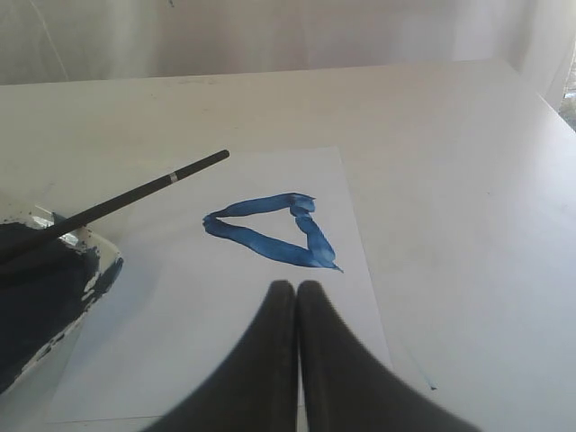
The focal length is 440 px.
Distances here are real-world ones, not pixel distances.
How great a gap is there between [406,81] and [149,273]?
45.0 centimetres

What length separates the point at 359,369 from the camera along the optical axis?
76 millimetres

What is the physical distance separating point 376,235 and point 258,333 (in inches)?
11.69

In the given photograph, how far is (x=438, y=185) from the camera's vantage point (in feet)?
1.39

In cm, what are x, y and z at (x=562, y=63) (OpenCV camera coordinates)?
(44.9, -21.8, 73.0)

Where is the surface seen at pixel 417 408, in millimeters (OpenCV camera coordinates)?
(18, 30, 63)

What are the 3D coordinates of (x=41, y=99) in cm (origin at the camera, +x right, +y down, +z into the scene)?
(-37.5, -14.9, 68.5)

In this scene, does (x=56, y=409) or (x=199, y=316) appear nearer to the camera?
(x=56, y=409)

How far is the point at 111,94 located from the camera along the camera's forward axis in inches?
26.89

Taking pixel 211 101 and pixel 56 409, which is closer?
pixel 56 409

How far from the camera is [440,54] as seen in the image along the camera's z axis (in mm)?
744

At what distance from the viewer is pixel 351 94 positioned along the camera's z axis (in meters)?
0.61

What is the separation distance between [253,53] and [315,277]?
0.55m

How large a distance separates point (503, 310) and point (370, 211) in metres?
0.14

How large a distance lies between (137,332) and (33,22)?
716mm

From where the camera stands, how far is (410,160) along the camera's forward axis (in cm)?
46.4

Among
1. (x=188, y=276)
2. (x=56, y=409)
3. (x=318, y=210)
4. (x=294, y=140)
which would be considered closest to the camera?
(x=56, y=409)

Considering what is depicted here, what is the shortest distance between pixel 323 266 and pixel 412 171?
0.530ft

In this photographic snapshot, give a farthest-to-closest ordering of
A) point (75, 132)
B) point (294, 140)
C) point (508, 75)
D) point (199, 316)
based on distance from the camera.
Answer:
1. point (508, 75)
2. point (75, 132)
3. point (294, 140)
4. point (199, 316)

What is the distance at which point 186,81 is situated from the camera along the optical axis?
0.70 meters

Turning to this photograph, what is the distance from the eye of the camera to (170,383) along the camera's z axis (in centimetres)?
28.1

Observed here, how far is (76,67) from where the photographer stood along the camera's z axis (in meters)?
0.83
